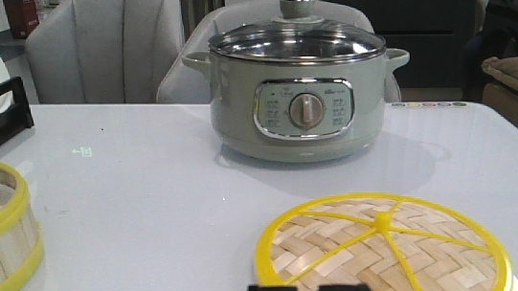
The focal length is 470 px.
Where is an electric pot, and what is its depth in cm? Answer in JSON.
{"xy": [297, 78], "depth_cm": 54.8}
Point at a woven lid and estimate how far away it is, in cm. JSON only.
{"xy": [435, 268], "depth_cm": 37.2}
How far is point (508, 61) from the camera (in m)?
1.581
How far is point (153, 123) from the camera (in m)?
0.775
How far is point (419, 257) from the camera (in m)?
0.381
